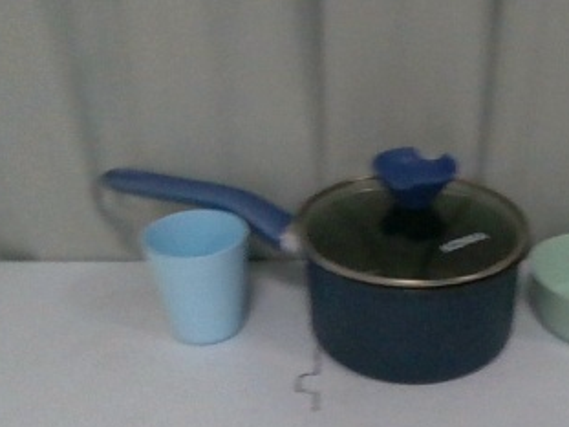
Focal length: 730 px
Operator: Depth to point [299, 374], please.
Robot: 0.524m.
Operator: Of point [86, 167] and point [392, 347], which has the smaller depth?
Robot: Point [392, 347].
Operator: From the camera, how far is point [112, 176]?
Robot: 0.613m.
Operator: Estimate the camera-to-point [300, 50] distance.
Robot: 0.557m.
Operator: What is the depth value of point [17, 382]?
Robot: 0.537m.
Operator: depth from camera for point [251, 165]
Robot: 0.603m.
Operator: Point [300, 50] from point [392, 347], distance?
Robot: 0.228m.
